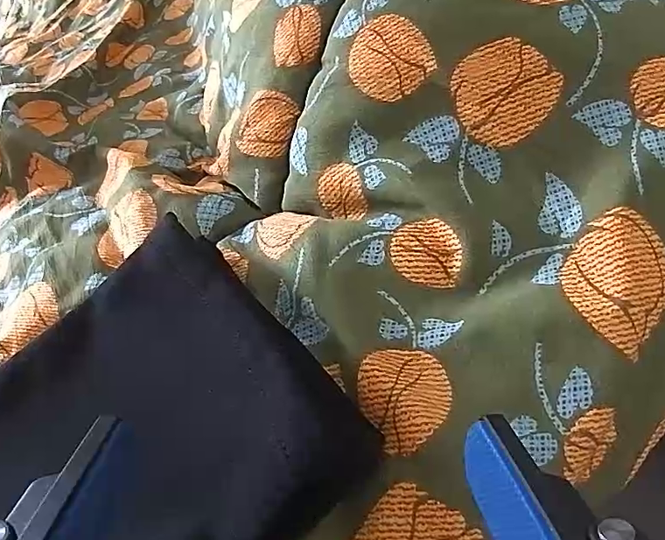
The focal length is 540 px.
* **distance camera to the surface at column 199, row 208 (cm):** 25.9
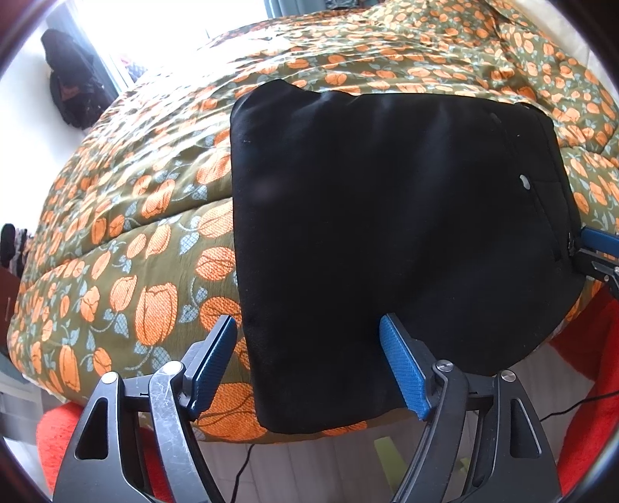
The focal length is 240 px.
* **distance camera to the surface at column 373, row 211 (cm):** 12.9
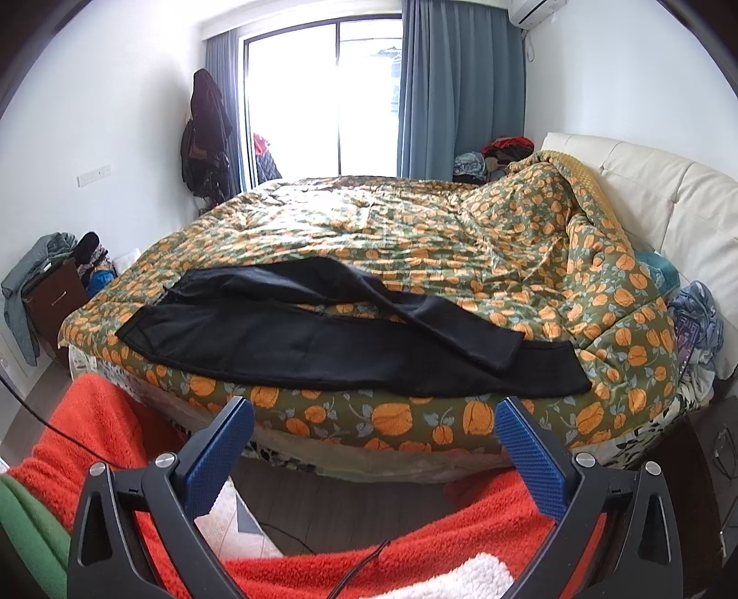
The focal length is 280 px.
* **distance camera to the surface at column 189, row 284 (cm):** 62.0
